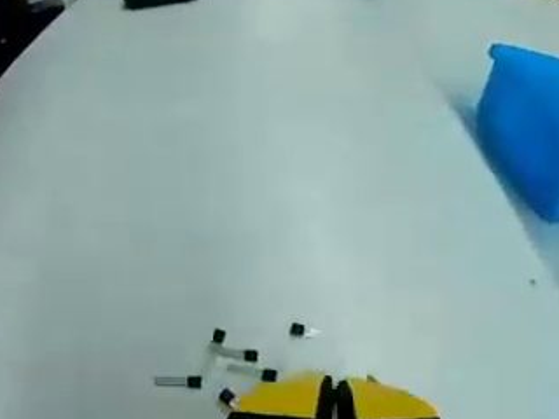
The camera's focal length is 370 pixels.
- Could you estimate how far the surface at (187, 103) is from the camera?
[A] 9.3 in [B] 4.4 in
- [A] 9.3 in
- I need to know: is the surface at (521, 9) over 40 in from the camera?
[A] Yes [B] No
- [B] No
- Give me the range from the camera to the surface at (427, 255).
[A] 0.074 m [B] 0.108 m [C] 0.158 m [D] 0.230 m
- [C] 0.158 m
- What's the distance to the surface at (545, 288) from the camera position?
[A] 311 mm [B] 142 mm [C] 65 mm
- [B] 142 mm
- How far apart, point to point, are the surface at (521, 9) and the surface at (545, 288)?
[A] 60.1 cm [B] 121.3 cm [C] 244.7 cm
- [A] 60.1 cm
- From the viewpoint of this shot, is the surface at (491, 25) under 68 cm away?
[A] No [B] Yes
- [B] Yes
